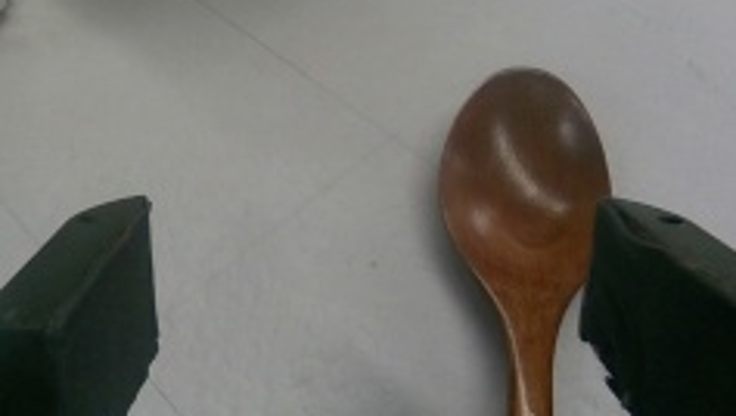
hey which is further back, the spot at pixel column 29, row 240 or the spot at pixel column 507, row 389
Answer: The spot at pixel column 29, row 240
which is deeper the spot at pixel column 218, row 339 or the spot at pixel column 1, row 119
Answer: The spot at pixel column 1, row 119
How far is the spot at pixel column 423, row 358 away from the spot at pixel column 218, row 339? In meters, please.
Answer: 0.047 m
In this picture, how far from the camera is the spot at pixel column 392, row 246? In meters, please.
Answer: 0.172 m
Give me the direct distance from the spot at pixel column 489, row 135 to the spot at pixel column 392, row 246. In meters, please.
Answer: 0.036 m
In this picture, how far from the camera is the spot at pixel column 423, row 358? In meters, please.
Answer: 0.155 m
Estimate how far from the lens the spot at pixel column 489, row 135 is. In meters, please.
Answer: 0.170 m
